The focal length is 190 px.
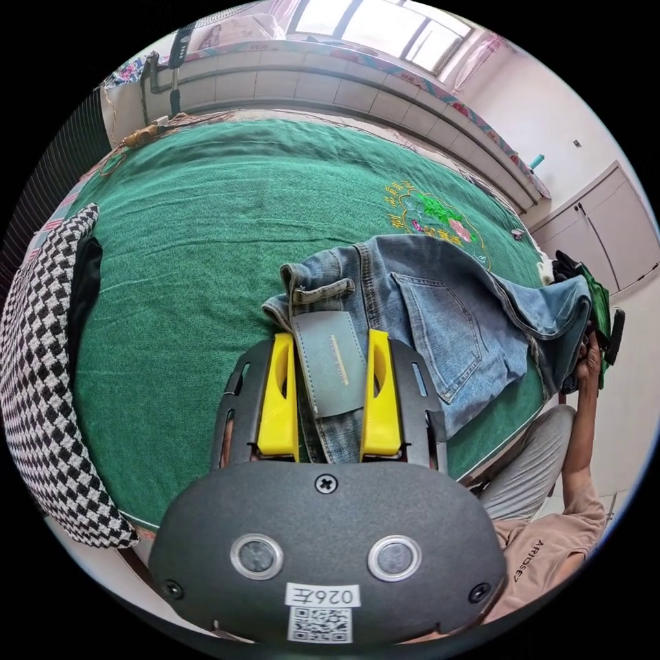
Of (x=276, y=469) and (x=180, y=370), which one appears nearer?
(x=276, y=469)

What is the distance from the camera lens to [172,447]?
0.135 m

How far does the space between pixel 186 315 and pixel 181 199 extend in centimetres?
20.9

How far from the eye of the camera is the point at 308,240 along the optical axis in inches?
8.94

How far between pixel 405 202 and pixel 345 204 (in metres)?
0.154

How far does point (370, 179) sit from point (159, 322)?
1.428 feet

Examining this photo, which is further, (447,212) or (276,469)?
(447,212)

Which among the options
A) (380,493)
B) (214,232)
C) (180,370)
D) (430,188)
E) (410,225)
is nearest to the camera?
(380,493)

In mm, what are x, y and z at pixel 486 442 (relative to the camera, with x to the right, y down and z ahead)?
(250, 172, 223)

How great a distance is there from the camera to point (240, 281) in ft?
0.636

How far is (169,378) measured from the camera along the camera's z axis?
0.152 metres

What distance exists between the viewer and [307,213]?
0.239m

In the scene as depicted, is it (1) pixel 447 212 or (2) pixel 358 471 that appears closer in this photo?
(2) pixel 358 471

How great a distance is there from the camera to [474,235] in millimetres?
366

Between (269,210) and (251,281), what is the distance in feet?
0.384

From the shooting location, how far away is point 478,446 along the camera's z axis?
219 mm

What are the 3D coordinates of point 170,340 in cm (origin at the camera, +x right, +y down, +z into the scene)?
(-16.8, 0.5, 16.1)

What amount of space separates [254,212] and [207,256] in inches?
3.55

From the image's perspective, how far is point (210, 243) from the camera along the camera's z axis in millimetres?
195

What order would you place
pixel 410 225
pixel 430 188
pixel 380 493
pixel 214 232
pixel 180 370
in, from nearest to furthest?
pixel 380 493 < pixel 180 370 < pixel 214 232 < pixel 410 225 < pixel 430 188

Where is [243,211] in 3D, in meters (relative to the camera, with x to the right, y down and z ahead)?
(-0.122, -0.171, 0.218)

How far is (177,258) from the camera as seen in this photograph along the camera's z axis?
0.592 feet

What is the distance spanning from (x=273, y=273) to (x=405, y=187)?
1.238ft
